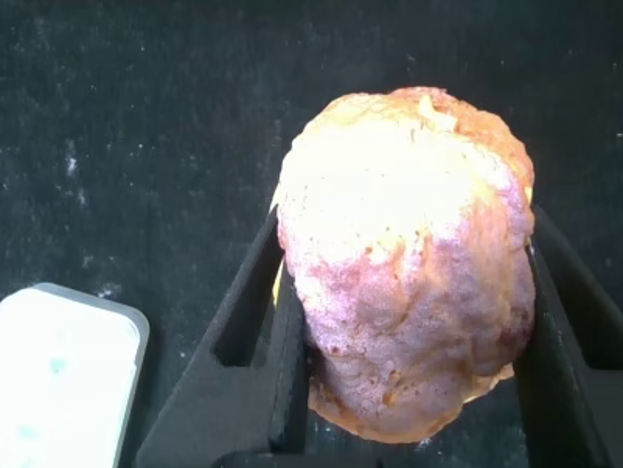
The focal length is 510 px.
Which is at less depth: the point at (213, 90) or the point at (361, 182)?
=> point at (361, 182)
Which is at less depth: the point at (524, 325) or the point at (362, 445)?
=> point at (524, 325)
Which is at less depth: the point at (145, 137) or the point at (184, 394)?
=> point at (184, 394)
